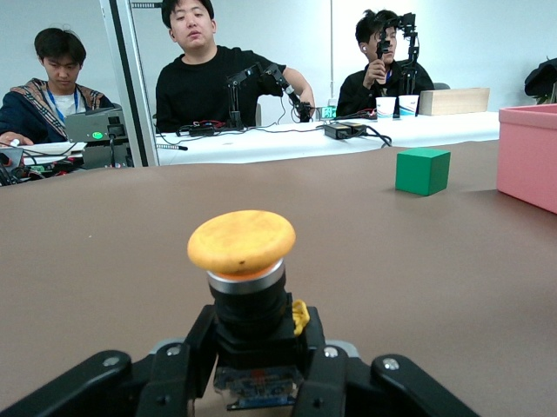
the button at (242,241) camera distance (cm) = 10.8
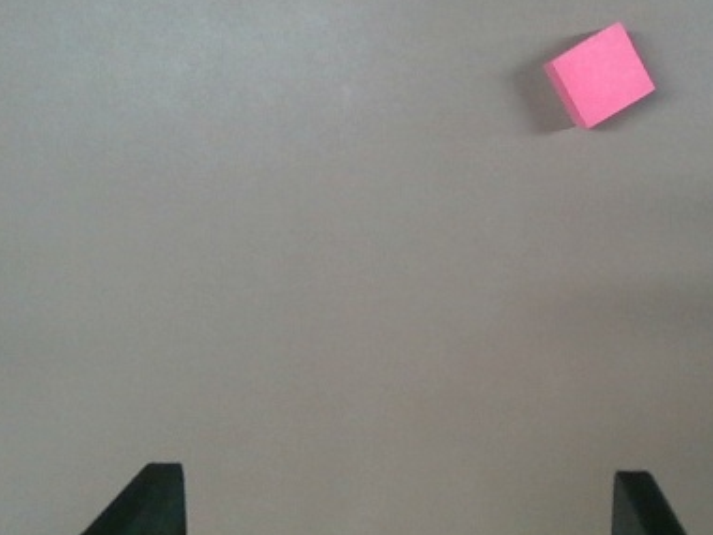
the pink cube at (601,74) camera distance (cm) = 53.0
